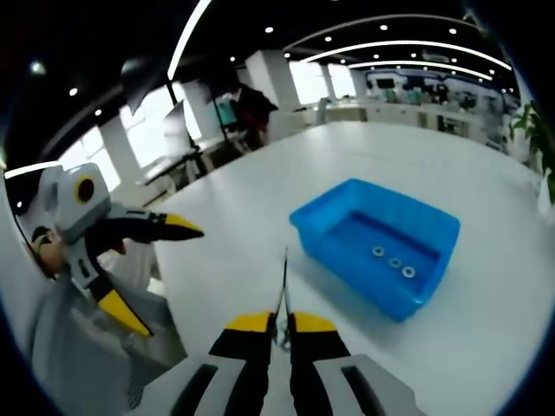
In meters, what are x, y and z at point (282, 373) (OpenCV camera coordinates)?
(0.002, 0.132, 0.119)

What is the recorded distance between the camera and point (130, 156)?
269.1 cm

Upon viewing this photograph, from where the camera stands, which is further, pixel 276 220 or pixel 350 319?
pixel 276 220

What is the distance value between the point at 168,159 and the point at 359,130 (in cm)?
97.6

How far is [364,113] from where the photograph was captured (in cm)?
239.1

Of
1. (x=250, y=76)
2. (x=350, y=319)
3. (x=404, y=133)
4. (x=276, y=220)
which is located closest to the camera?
(x=350, y=319)

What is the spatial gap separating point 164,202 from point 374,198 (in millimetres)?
682

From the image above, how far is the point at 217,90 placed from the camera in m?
1.39

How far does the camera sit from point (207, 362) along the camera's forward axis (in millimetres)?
48

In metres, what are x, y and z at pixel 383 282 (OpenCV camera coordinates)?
(0.082, 0.047, 0.123)

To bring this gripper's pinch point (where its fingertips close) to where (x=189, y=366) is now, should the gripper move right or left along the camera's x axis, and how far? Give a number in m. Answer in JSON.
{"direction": "left", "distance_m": 0.037}

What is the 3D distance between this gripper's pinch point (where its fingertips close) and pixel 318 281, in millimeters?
78

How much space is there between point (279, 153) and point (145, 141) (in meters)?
3.80

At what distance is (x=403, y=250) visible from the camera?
0.18m

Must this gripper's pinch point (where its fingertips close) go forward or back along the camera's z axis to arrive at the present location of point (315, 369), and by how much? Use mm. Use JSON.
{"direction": "back", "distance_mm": 77}

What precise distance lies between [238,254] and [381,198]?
215 mm

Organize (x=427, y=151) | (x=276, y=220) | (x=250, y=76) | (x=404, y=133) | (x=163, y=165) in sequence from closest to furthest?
(x=276, y=220), (x=427, y=151), (x=404, y=133), (x=163, y=165), (x=250, y=76)

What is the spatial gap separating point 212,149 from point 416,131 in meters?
1.84

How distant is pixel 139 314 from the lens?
15.7 centimetres

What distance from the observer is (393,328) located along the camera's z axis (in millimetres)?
123

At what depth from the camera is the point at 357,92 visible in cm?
441.0

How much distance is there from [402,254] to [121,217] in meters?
0.33

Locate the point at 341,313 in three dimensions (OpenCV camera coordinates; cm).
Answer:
(5.9, 8.8, 15.5)

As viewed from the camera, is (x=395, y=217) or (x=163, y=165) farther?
(x=163, y=165)

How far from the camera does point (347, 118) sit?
2681 mm

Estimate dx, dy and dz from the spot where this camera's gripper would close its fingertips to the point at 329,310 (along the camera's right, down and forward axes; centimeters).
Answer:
(4.5, 2.5, 3.5)

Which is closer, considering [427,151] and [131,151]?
[427,151]
